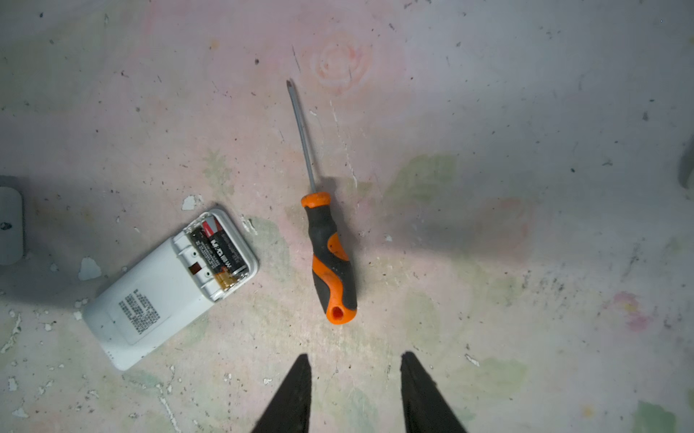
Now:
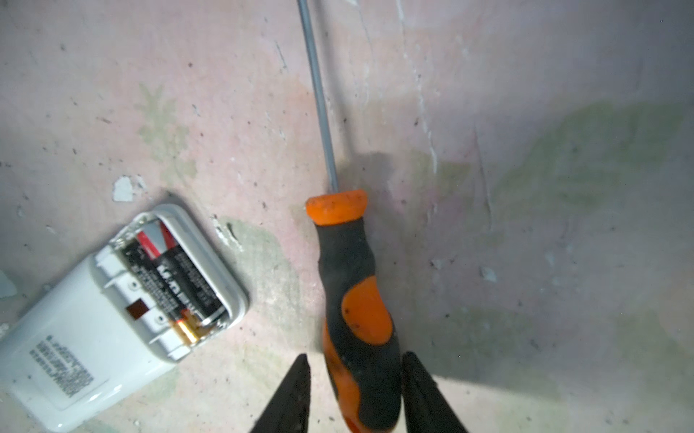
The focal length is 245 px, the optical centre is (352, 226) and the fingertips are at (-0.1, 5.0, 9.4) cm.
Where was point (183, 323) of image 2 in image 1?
[222, 275]
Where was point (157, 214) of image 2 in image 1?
[212, 213]
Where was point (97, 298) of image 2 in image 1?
[173, 260]
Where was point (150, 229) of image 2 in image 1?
[208, 220]
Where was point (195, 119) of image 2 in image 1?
[236, 165]
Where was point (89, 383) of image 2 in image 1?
[156, 320]
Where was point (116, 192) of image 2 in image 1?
[184, 204]
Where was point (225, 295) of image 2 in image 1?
[246, 258]
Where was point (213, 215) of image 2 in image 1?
[241, 214]
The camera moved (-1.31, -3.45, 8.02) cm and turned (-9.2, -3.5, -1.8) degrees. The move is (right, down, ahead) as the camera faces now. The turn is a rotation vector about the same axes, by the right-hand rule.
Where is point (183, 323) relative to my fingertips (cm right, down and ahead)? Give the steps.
Match in image 1: (222, 275)
Lens distortion: small
With the camera's turn undone = (222, 275) rotated by (9.2, 3.5, 1.8) degrees = (242, 231)
Parallax in y = 231 - 323 = -92 px
Pixels from centre = 231 - 226 = 5 px
Depth = (focal length * move down - pixels from centre * move ahead) / parallax = (245 * (-3.45) - 5 * 8.02) / (-92) = (-845.25 - 40.1) / (-92) = -885.35 / (-92) = 9.6 cm
Right of the camera: about -6.7 cm
Down from the camera: about 3.6 cm
From the fingertips = (right, down, depth) - fingertips = (-6.7, 3.6, 9.6) - (-0.1, 5.0, 9.4) = (-6.6, -1.4, 0.2) cm
Between the fingers? no
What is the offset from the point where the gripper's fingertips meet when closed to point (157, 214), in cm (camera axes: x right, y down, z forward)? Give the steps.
Match in image 1: (212, 213)
Lens distortion: small
With the camera's turn undone = (212, 213) rotated by (9.2, 3.5, 1.8) degrees = (229, 170)
Parallax in x = 229 - 157 = 72 px
Pixels from centre = 229 - 352 = -123 px
Depth = (focal length * move right - pixels from centre * move ahead) / parallax = (245 * (-1.31) - (-123) * 8.02) / 72 = (-320.95 - (-986.46)) / 72 = 665.51 / 72 = 9.2 cm
Right of the camera = (x - centre x) * depth / focal length = (157 - 352) * 9.2 / 245 = -7.3 cm
Down from the camera = (y - centre y) * depth / focal length = (214 - 226) * 9.2 / 245 = -0.5 cm
From the fingertips = (right, down, depth) - fingertips = (-7.3, -0.5, 9.2) - (-0.1, 5.0, 9.4) = (-7.2, -5.5, -0.2) cm
Between the fingers? no
